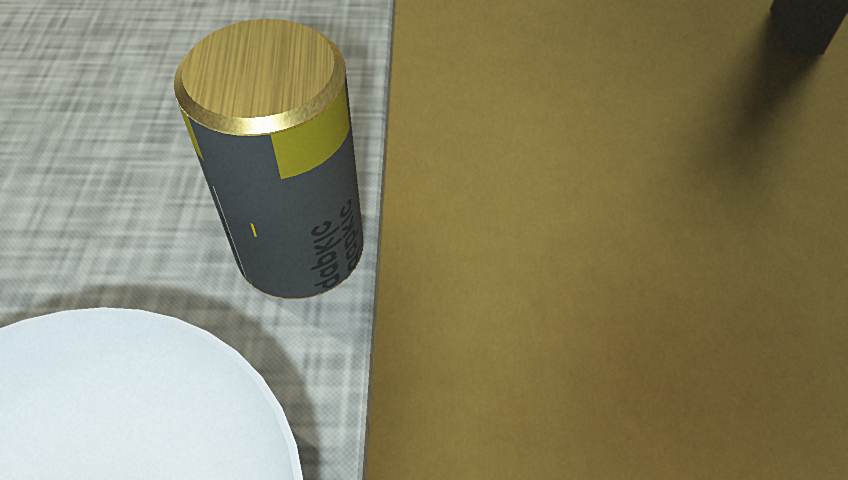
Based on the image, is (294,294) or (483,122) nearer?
(294,294)

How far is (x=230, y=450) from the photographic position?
0.943 feet

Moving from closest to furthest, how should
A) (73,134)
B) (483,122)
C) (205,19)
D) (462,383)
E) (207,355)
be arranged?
(207,355)
(73,134)
(205,19)
(462,383)
(483,122)

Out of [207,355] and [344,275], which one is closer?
[207,355]

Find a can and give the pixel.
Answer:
[276,152]

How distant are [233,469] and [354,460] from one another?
5.0cm

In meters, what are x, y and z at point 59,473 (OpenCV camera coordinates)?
(-0.152, 0.098, 0.293)

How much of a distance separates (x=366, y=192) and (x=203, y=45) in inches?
5.40

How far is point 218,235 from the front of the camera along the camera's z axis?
37.3 centimetres

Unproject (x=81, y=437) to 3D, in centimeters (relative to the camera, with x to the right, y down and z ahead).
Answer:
(-14.6, 8.4, 30.0)

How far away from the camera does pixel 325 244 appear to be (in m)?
0.32

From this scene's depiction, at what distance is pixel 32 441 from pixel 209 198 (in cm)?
14.9

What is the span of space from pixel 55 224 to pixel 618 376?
1007mm

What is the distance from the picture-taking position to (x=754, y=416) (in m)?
1.16

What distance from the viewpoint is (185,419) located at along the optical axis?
29.8cm

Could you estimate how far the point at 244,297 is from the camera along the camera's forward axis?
0.35 m

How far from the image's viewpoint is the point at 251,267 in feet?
1.08

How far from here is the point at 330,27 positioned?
478 millimetres
